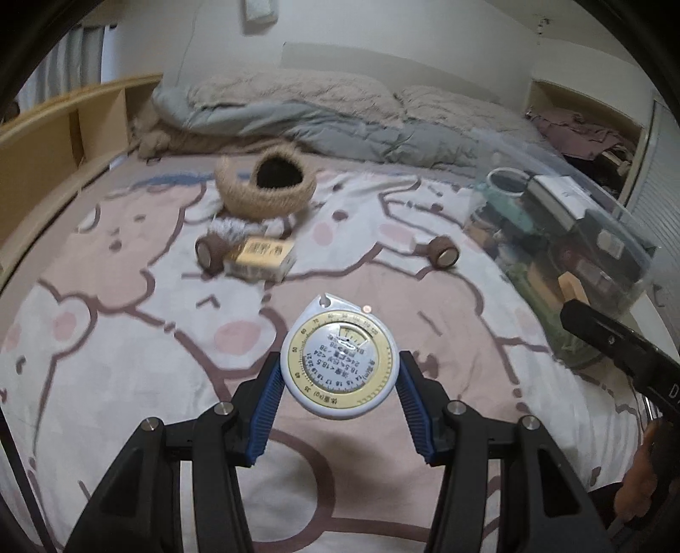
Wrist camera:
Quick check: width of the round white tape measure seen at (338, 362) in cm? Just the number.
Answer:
5.0
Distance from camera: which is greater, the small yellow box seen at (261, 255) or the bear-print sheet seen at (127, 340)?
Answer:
small yellow box
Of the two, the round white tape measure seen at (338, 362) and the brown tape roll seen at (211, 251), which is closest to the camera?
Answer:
round white tape measure
